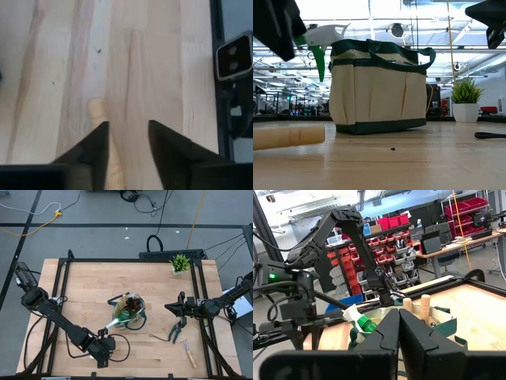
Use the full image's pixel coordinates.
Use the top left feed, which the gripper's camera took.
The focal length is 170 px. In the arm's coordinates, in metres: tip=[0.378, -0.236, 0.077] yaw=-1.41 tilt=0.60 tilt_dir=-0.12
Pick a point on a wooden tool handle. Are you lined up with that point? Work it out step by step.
Wooden tool handle: pixel (97, 110)
Going straight down, the gripper lands at: (107, 130)
Error right in the picture: about -0.012 m
Error up in the picture: about 0.022 m
Picture right, in the arm's axes = (cos(yaw), sin(yaw)) = (cos(-1.41), sin(-1.41)) = (0.160, -0.987)
Picture up, in the arm's axes = (-sin(yaw), cos(yaw)) = (0.987, 0.160)
Move = error right * picture right + error up * picture up = -0.012 * (0.160, -0.987) + 0.022 * (0.987, 0.160) = (0.020, 0.015) m
New position = tip + move = (0.378, -0.236) + (0.020, 0.015) = (0.398, -0.221) m
Distance to move = sqrt(0.020^2 + 0.015^2) = 0.025 m
Lined up (within 0.02 m)? 0.025 >= 0.02, so no
